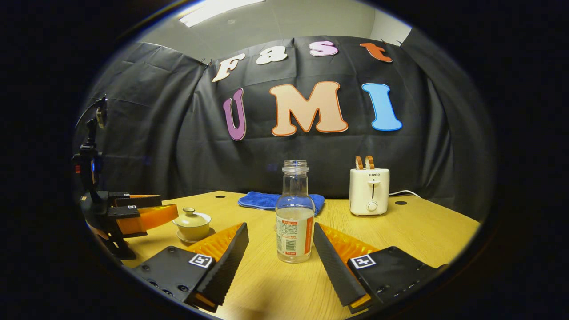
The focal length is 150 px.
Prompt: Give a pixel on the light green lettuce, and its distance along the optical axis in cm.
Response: light green lettuce not visible

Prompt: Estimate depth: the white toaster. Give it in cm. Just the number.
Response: 35.5

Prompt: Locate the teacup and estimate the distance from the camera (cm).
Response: 193,223, 21.8 centimetres

